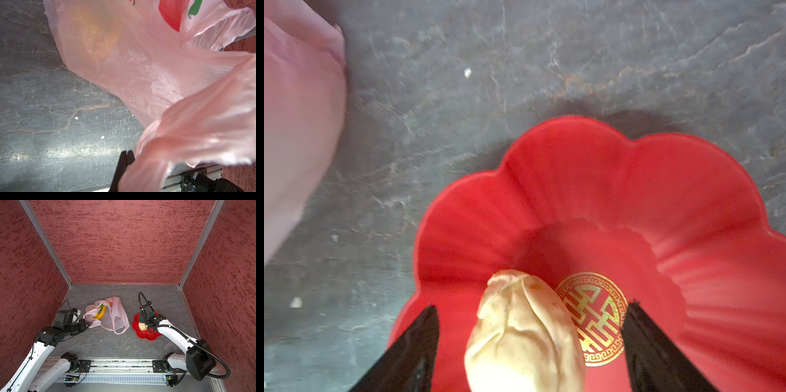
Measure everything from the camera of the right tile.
How much farther forward along the gripper's axis is the pale beige lumpy fruit near 523,342 than the fingertips? I need it in inches. Round it. -> 1
Sideways adjustment for the red flower-shaped dish near 725,253? I need it in inches. Round it. Positive means right. -> 5
In its own camera frame, must the tool tip rise or drop to point straight at the pale beige lumpy fruit near 523,342? -> down
The red flower-shaped dish near 725,253 — depth? I need it in inches. Round it. -> 7
